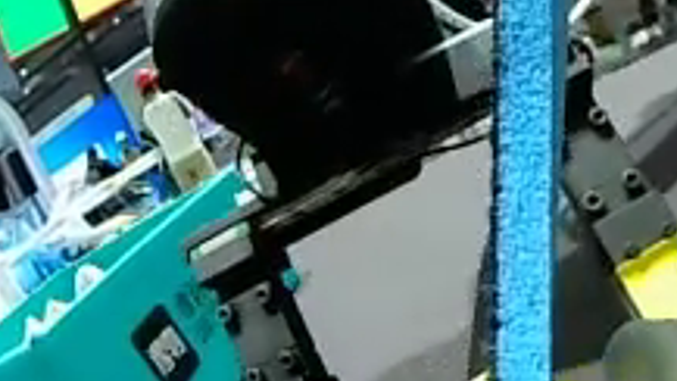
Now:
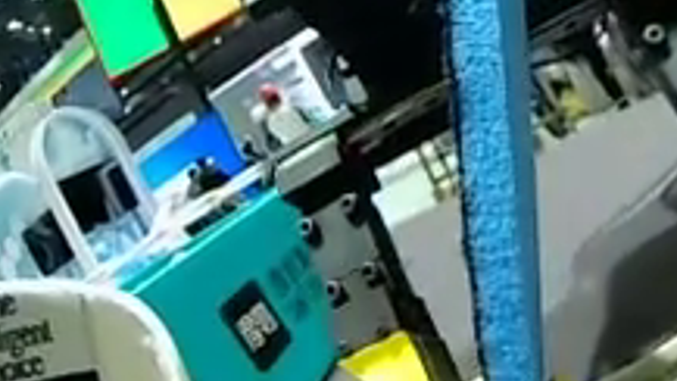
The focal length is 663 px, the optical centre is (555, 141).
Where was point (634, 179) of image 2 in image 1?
hidden
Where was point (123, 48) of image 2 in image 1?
[23, 29]
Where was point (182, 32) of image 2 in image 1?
[82, 13]
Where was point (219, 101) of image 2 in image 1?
[117, 83]
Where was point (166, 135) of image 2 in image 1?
[65, 118]
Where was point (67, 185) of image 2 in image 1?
out of view
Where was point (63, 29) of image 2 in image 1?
out of view
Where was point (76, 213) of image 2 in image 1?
out of view
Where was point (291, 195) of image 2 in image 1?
[214, 283]
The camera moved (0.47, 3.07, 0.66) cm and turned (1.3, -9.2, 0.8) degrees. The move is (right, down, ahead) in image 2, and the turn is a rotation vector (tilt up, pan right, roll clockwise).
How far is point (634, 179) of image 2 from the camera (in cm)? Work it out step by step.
Match in image 1: hidden, so can't triangulate
Estimated depth ≈ 57.0 cm
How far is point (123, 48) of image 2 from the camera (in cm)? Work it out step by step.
Match in image 1: (23, 29)
Lens distortion: too large to triangulate
Estimated depth ≈ 613.1 cm
